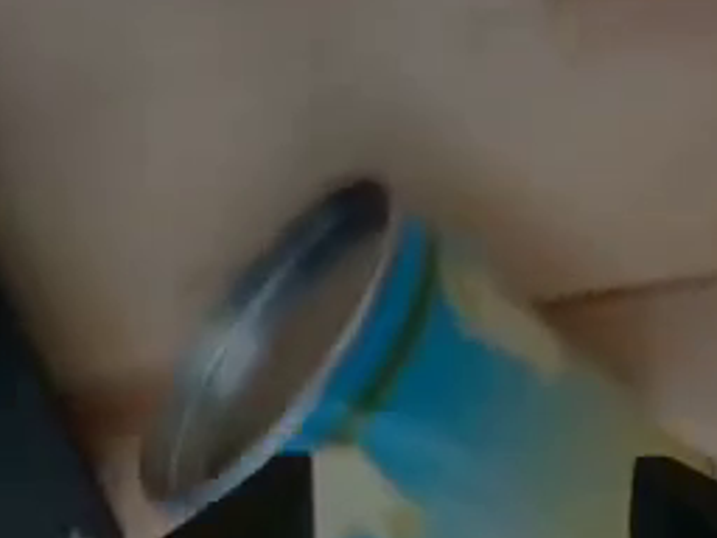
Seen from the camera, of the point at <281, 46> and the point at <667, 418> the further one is the point at <667, 418>.
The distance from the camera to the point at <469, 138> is 18.1 centimetres.
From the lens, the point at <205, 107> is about 17.6 centimetres away.
